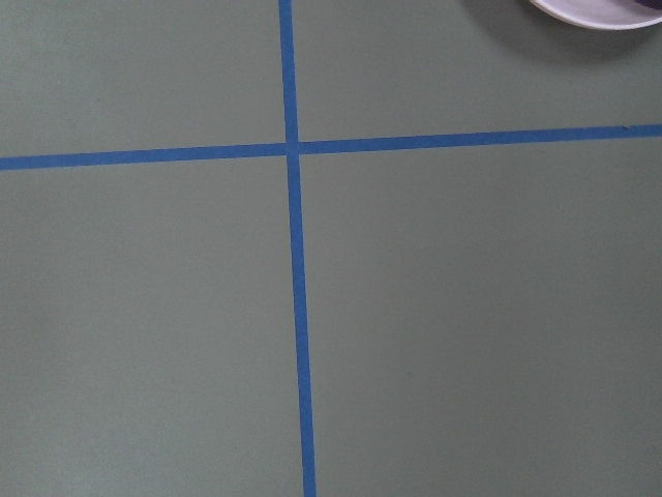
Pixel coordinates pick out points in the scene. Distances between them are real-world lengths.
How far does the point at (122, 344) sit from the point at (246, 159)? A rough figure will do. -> 18 cm or so.
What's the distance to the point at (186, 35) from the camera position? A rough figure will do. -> The depth is 38 cm.
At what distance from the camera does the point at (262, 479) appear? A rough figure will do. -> The depth is 38 cm.
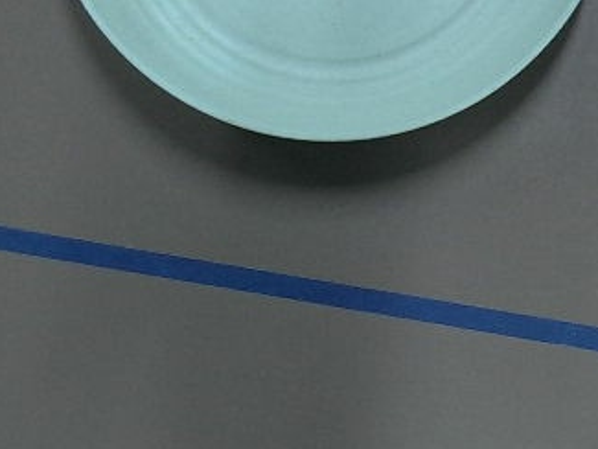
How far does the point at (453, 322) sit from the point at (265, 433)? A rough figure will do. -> 9 cm or so.
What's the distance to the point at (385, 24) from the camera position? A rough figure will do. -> The depth is 36 cm.
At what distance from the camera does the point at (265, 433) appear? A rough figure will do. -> The depth is 36 cm.
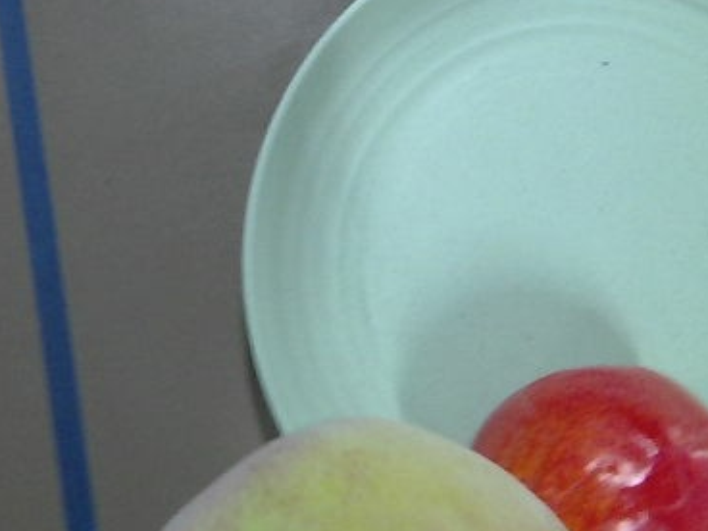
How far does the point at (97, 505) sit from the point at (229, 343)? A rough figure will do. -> 7 cm or so.
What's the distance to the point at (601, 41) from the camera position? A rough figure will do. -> The depth is 30 cm.
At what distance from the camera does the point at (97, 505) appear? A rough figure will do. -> The depth is 28 cm.
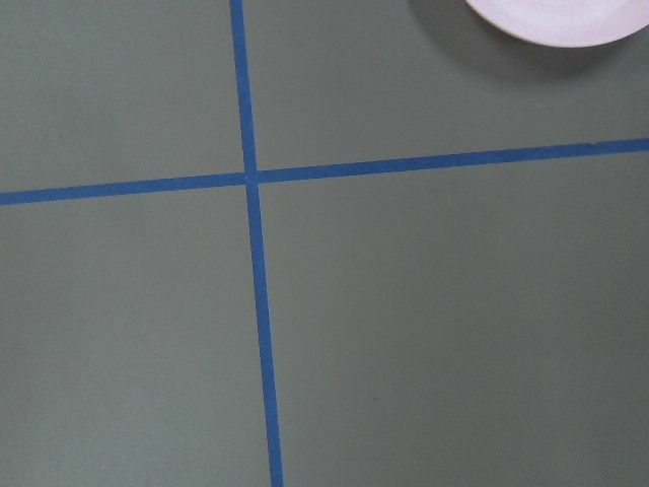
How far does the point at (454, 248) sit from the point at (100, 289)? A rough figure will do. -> 29 cm or so.
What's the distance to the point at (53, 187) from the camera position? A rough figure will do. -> The depth is 38 cm.
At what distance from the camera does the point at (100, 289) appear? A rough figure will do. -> The depth is 38 cm.
